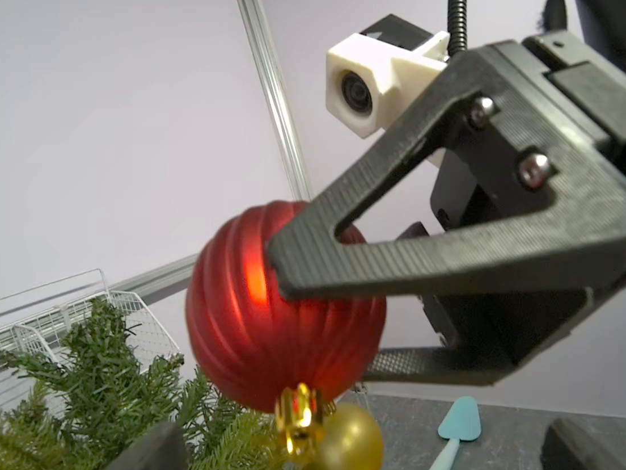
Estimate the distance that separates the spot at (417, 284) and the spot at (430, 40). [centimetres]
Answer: 12.1 centimeters or so.
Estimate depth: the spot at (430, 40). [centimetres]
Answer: I'd estimate 15.8 centimeters.
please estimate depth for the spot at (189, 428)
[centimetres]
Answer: 31.1 centimeters.
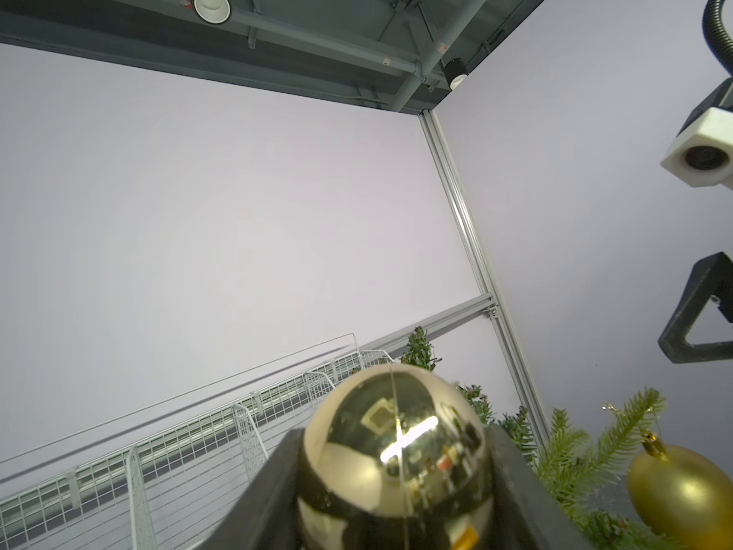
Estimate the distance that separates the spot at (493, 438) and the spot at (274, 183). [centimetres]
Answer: 58.7 centimeters or so.
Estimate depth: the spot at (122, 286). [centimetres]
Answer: I'd estimate 43.9 centimeters.
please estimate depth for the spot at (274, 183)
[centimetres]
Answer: 59.4 centimeters.
